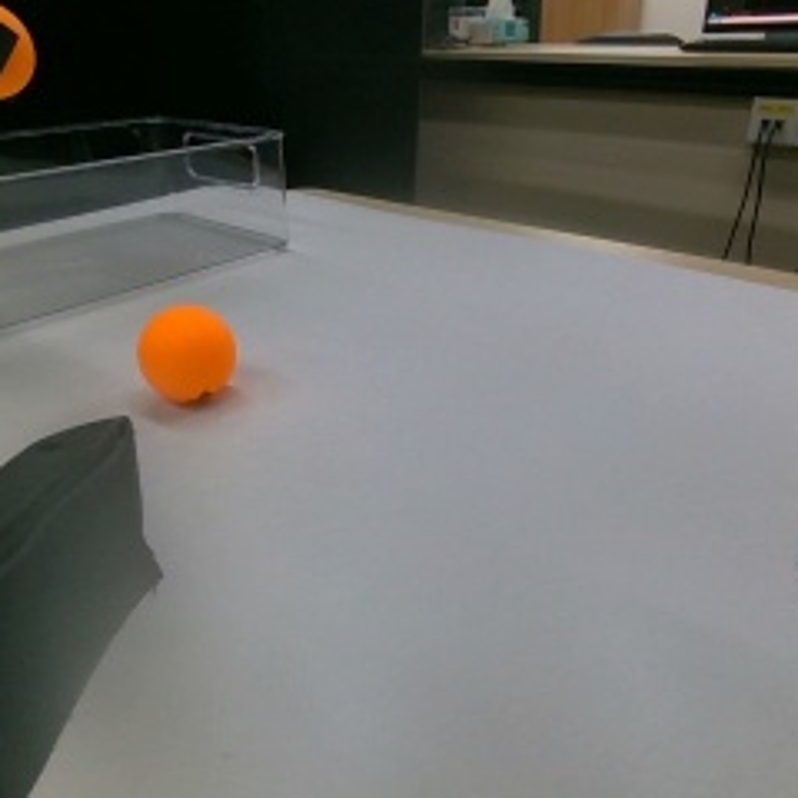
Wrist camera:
To grab the loose ball @ (187, 354) from the side while staying clear of the held ball @ (18, 68), approach from its right or left side, camera's view?
A) right
B) left
A
Turning the picture 90 degrees clockwise into portrait, which half would hold the held ball @ (18, 68), the top or bottom?
A) top
B) bottom
A
Which vertical edge of the picture, left or right, is furthest from the loose ball @ (187, 354)?
A) right
B) left
A
